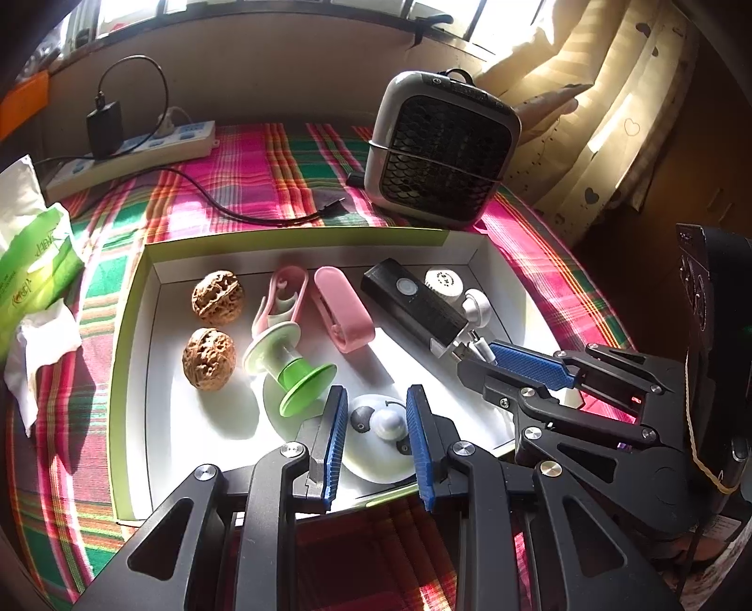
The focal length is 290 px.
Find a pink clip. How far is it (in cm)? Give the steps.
Position in the image: (346, 317)
Edge pixels: (320, 268), (360, 347)
Span in the image = √((360 − 320)² + (347 − 268)²) = 89 px
Actual span ≈ 4.8 cm
Depth = focal length × actual span ÷ span in the image = 290 × 4.8 ÷ 89 = 15.6 cm
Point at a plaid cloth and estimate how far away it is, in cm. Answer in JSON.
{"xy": [272, 168], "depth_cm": 26.1}
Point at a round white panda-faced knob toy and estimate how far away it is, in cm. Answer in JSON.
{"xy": [377, 452], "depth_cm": 10.2}
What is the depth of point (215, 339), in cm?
11.9
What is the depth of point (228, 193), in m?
0.22
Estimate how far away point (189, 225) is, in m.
0.18
